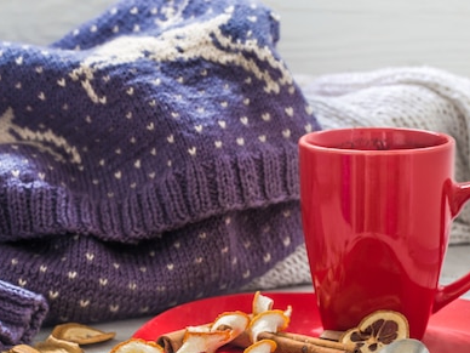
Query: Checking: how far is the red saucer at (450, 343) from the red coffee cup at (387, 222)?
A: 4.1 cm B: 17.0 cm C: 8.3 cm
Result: C
